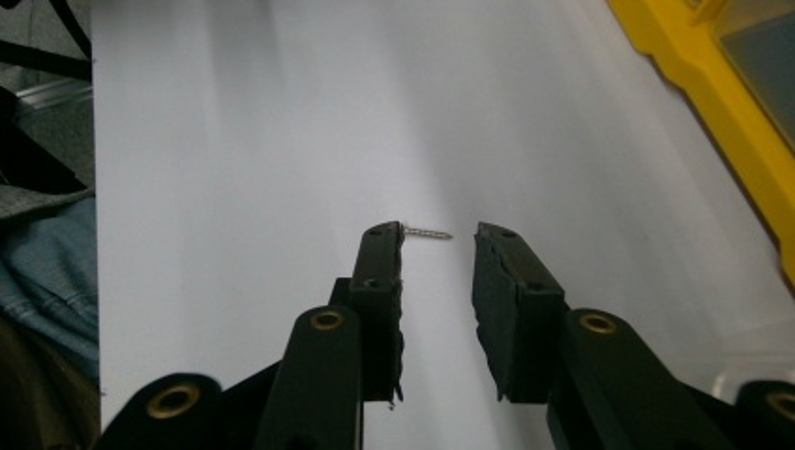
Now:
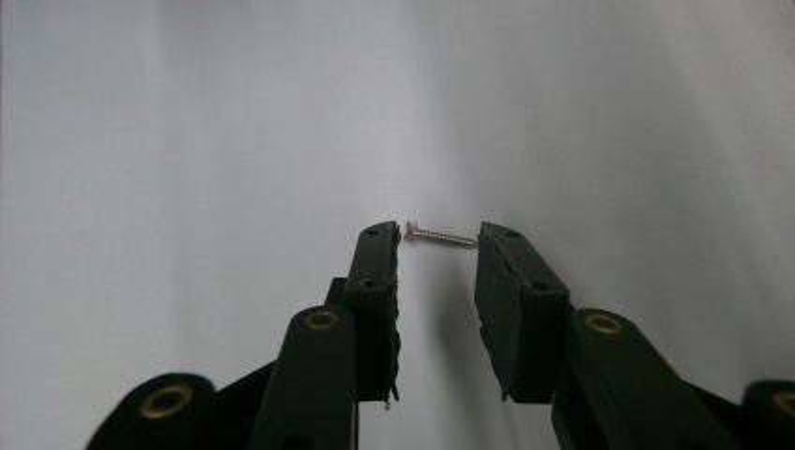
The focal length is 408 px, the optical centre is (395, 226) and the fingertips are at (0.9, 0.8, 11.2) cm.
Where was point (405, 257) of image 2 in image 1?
[406, 257]
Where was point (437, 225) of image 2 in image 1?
[424, 224]
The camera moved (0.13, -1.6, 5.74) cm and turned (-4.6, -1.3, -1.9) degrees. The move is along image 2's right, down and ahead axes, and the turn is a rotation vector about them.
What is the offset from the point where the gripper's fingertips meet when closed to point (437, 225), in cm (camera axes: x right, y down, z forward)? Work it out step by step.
Same point in image 1: (424, 224)
Lens distortion: small
With the camera's turn undone = (424, 224) rotated by (4.6, 1.3, 1.9) degrees = (434, 192)
Parallax in y = 192 - 225 = -33 px
Pixels from centre = 192 - 226 = -34 px
Depth = (focal length * move down - pixels from centre * move ahead) / parallax = (408 * (-1.6) - (-34) * 5.74) / (-33) = (-652.8 - (-195.16)) / (-33) = -457.64 / (-33) = 13.9 cm
Right of the camera = (x - centre x) * depth / focal length = (437 - 395) * 13.9 / 408 = 1.4 cm
Down from the camera = (y - centre y) * depth / focal length = (225 - 226) * 13.9 / 408 = 0.0 cm
Offset = (right, down, depth) - fingertips = (1.4, 0.0, 13.9) - (0.9, 0.8, 11.2) = (0.5, -0.8, 2.7) cm
Would the fingertips close on that exact spot? no
